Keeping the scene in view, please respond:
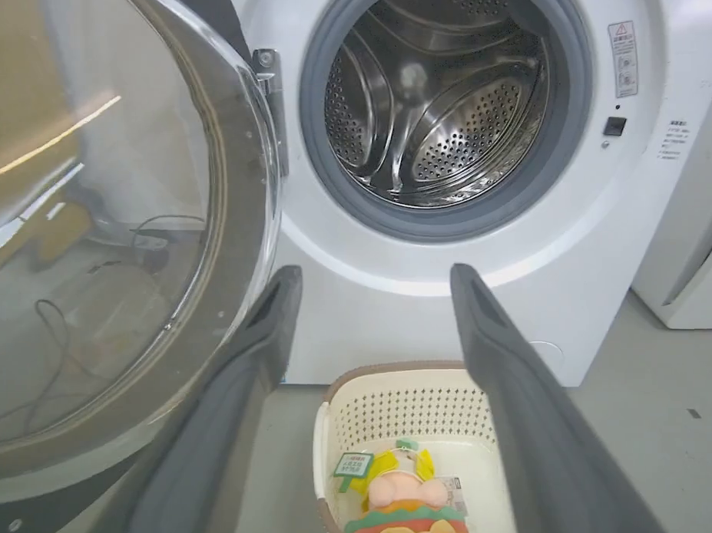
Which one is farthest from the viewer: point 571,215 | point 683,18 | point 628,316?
point 628,316

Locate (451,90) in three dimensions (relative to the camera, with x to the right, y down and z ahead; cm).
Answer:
(18.3, -34.2, 70.1)

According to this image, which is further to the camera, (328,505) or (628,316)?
(628,316)

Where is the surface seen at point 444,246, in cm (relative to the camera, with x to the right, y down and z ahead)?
(12.2, -2.7, 51.5)

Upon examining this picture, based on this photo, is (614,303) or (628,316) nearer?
(614,303)

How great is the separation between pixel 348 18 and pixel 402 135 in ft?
1.444

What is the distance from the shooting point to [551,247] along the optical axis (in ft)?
1.641

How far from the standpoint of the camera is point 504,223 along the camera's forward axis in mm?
491

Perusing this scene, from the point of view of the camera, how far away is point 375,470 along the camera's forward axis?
489 mm

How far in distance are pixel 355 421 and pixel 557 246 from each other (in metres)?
0.382

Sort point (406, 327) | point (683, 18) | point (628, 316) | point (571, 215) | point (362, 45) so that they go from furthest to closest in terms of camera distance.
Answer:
point (628, 316)
point (362, 45)
point (406, 327)
point (571, 215)
point (683, 18)

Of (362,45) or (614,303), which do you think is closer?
(614,303)

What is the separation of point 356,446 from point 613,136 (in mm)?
554

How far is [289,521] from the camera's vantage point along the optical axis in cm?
51.5

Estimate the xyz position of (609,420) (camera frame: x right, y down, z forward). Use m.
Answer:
(0.439, 0.270, 0.618)

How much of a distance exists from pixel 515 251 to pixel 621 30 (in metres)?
0.284

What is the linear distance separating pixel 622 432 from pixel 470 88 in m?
0.669

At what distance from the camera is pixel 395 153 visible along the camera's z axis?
82.0cm

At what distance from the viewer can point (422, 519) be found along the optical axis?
42.2 cm

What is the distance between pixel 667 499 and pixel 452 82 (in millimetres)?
773

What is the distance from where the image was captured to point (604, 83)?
0.388 m

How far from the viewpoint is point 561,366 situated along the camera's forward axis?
23.97 inches

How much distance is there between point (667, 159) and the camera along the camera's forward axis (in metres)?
0.410
